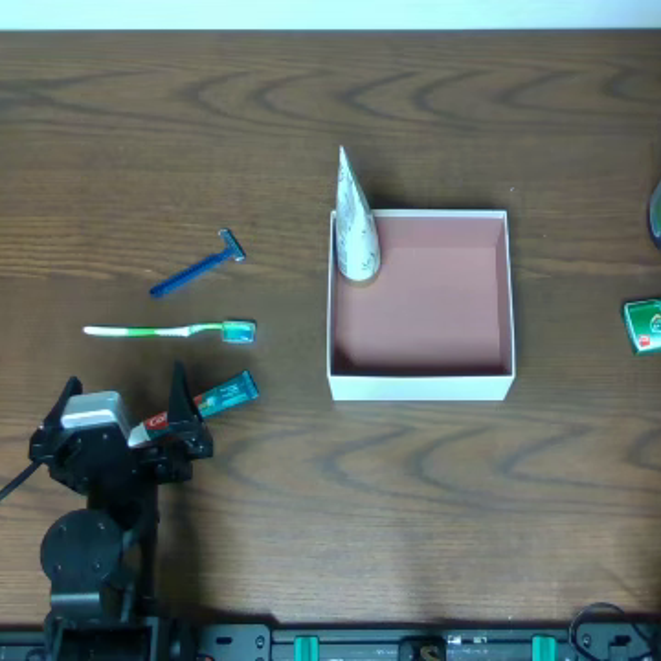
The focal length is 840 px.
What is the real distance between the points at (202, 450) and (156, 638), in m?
0.162
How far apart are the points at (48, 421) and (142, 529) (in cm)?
12.7
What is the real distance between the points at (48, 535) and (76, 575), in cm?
3.7
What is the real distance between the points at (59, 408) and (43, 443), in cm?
3.7
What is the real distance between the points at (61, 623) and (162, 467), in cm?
14.1
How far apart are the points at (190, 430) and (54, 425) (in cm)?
11.4
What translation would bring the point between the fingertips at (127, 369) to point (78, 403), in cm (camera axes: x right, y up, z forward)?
-4.4, -3.0, -0.4
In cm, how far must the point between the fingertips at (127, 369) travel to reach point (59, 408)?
6.8
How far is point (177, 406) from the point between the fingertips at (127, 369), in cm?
8.1
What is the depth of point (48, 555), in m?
0.588
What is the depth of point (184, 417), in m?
0.700
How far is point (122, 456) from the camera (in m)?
0.689
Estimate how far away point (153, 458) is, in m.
0.686
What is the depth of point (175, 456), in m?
0.697
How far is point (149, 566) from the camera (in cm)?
67.2
